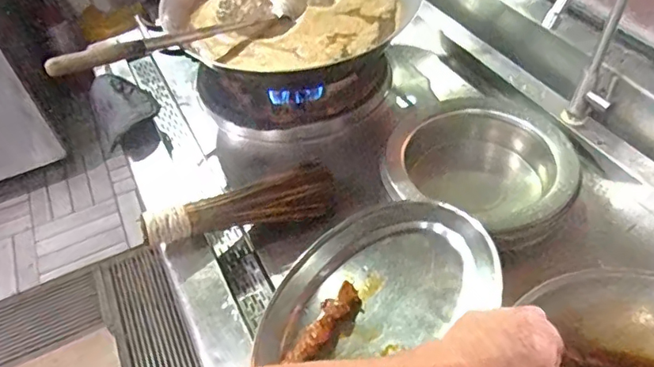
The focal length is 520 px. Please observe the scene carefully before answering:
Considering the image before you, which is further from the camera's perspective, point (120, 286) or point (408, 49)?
point (120, 286)

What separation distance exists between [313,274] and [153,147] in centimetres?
39.4

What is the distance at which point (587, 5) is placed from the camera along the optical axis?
0.95 m

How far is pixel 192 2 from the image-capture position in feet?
3.65

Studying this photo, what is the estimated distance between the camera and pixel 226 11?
1.02 meters

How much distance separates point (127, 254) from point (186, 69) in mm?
808

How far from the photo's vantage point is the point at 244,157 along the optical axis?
95.9cm

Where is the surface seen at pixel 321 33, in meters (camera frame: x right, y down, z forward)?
(-0.009, -0.270, 0.937)

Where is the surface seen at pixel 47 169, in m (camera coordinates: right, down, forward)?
(-0.977, -0.048, 1.815)

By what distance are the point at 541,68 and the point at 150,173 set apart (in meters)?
0.76

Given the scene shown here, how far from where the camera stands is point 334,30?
3.120ft

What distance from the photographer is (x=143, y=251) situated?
1.67 meters

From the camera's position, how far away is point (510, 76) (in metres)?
0.98

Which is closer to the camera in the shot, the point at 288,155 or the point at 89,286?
the point at 288,155

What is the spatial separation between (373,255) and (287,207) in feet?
0.51

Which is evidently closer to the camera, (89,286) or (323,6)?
(323,6)

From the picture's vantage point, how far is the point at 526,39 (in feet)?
3.35

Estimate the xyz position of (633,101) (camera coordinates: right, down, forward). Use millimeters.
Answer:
(487, -130, 825)

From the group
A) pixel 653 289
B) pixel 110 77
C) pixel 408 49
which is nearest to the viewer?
pixel 653 289

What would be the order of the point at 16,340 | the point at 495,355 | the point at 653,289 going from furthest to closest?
the point at 16,340
the point at 653,289
the point at 495,355

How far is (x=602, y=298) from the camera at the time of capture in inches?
23.32

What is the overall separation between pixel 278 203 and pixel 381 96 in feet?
1.10

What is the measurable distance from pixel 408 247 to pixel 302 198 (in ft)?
0.59
